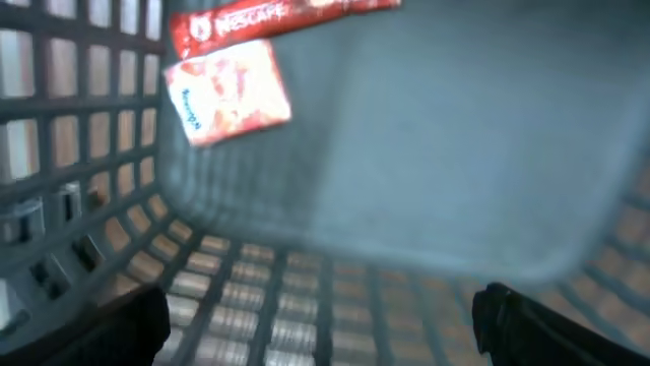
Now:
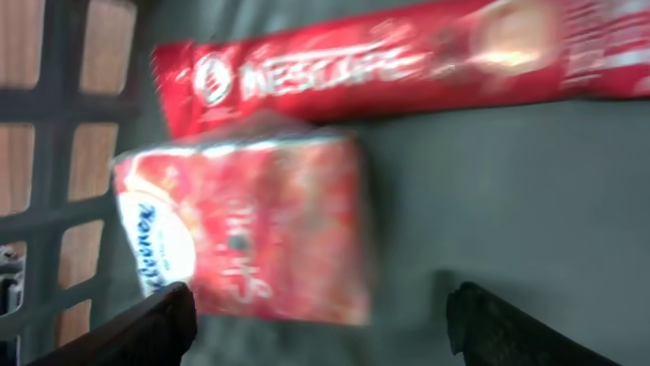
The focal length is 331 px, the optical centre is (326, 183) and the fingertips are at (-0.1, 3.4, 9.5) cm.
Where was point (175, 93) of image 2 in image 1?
[182, 38]
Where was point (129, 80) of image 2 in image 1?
[161, 33]
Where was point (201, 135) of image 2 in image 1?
[200, 55]
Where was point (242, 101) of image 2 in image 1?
[217, 36]
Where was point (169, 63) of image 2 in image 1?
[177, 24]
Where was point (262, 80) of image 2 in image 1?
[225, 25]
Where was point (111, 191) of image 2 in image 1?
[160, 89]
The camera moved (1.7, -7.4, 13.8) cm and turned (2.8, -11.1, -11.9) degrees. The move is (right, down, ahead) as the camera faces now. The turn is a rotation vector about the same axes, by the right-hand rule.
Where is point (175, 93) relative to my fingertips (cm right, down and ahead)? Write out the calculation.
In image 1: (182, 38)
Lens distortion: small
Corrected for the turn = (182, 38) rotated by (-2.8, 11.1, 11.9) degrees = (283, 46)
Shift in x = 283 - 175 = 108 px
Pixels from centre = 283 - 326 = -43 px
Depth = (focal length * move right - pixels from centre * move ahead) / shift = (331 * 1.7 - (-43) * 13.8) / 108 = (562.7 - (-593.4)) / 108 = 1156.1 / 108 = 10.7 cm
Right of the camera = (x - centre x) * depth / focal length = (175 - 326) * 10.7 / 331 = -4.9 cm
Down from the camera = (y - centre y) * depth / focal length = (93 - 183) * 10.7 / 331 = -2.9 cm
Offset = (right, down, depth) - fingertips = (-4.9, -2.9, 10.7) - (-0.1, 3.4, 9.5) = (-4.8, -6.3, 1.2) cm
Between the fingers? no
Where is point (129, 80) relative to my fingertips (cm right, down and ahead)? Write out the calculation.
In image 1: (161, 33)
Lens distortion: small
Corrected for the turn = (161, 33) rotated by (-2.8, 11.1, 11.9) degrees = (266, 39)
Shift in x = 266 - 129 = 137 px
Pixels from centre = 266 - 326 = -60 px
Depth = (focal length * move right - pixels from centre * move ahead) / shift = (331 * 1.7 - (-60) * 13.8) / 137 = (562.7 - (-828)) / 137 = 1390.7 / 137 = 10.2 cm
Right of the camera = (x - centre x) * depth / focal length = (129 - 326) * 10.2 / 331 = -6.1 cm
Down from the camera = (y - centre y) * depth / focal length = (80 - 183) * 10.2 / 331 = -3.2 cm
Offset = (right, down, depth) - fingertips = (-6.1, -3.2, 10.2) - (-0.1, 3.4, 9.5) = (-6.0, -6.6, 0.7) cm
Between the fingers? no
